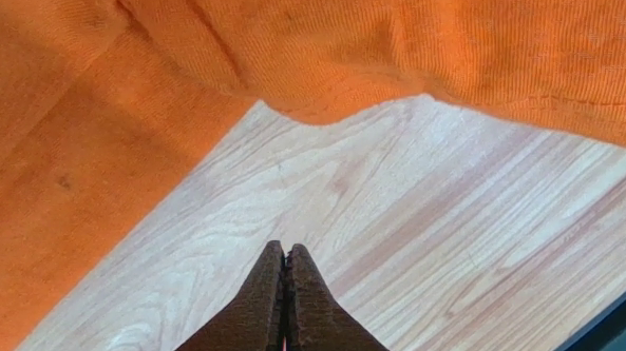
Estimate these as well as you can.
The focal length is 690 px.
**Question:** Between the point at 323,96 and the point at 165,214, which is nearer the lens?
**Answer:** The point at 323,96.

**Question:** What's the depth to the point at 128,310?
**Answer:** 18.8 cm.

**Question:** Work out how far the point at 430,246 is from the camera's viewpoint.
**Answer:** 22.7 cm.

**Question:** Could you tell me how far apart the point at 430,246 and the point at 128,310 really are?
**Answer:** 9.8 cm.

